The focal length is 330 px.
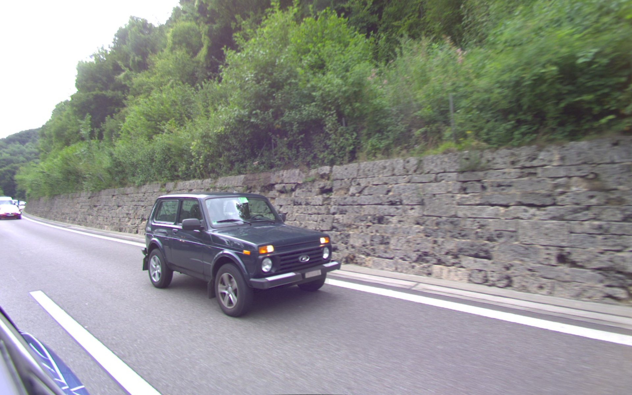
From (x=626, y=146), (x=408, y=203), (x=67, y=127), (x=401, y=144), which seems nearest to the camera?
(x=626, y=146)

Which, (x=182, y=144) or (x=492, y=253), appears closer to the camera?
(x=492, y=253)

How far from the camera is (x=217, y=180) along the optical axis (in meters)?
11.4

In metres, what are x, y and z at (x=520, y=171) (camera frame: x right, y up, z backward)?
(3.32, 0.39, -5.19)

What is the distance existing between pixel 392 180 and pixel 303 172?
2622 mm

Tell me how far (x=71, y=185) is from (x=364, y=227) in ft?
91.8

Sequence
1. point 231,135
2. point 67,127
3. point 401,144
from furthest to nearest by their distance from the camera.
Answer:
1. point 67,127
2. point 231,135
3. point 401,144

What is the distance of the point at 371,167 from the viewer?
710cm

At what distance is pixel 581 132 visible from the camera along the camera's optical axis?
512cm

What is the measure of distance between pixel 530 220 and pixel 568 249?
60 cm

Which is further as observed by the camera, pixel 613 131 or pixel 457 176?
pixel 457 176

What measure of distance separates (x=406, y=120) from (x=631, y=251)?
4.75 m

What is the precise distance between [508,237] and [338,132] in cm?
436

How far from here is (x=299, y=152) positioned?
30.0 ft

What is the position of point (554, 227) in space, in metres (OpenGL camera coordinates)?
(3.51, -0.44, -4.73)

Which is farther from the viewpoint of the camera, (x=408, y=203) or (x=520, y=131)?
(x=408, y=203)

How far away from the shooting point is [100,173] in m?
18.9

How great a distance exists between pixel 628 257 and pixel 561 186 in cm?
115

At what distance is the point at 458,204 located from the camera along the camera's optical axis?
18.8ft

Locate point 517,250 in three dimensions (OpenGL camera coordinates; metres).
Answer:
(3.12, -0.79, -4.96)

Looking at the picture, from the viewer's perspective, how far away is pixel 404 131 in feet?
25.8

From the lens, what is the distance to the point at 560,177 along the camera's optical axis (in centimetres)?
487

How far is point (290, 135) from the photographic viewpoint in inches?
403
